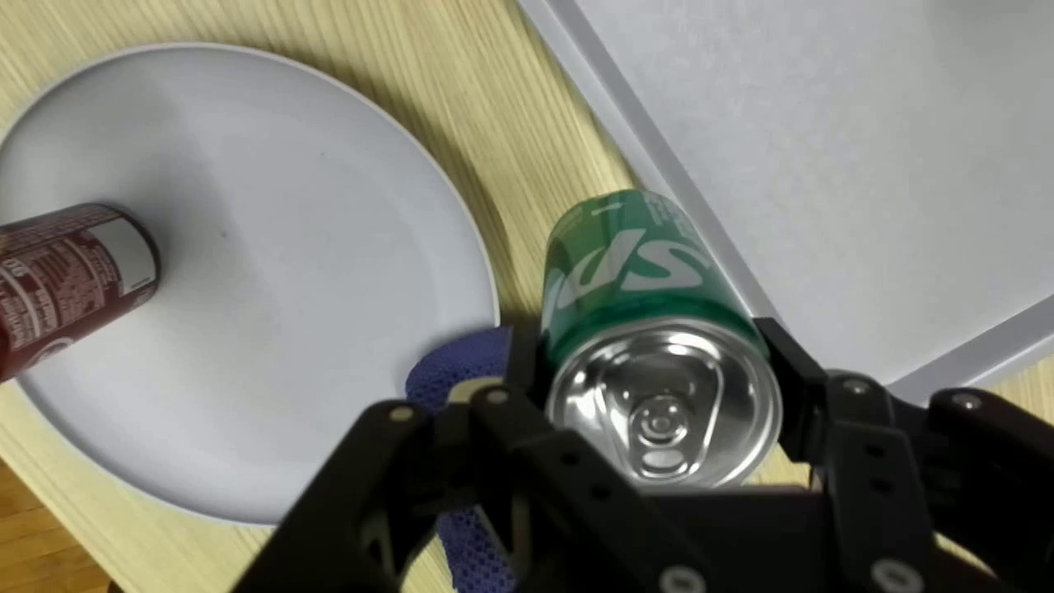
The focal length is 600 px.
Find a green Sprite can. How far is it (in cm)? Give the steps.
Pixel: (664, 392)
Endpoints: (542, 347), (758, 333)
Size in pixels = sqrt((758 - 542)**2 + (347 - 333)**2) = 216 px
Physical size ~ 5.0 cm
Distance = focal length * physical size / size in pixels = 600 * 5.0 / 216 = 13.9 cm
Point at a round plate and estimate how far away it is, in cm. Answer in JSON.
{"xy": [294, 200], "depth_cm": 29.8}
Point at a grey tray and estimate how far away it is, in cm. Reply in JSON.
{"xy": [851, 116], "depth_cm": 28.0}
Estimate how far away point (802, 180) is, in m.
0.292
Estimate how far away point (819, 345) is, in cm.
32.3
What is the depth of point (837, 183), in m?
0.292
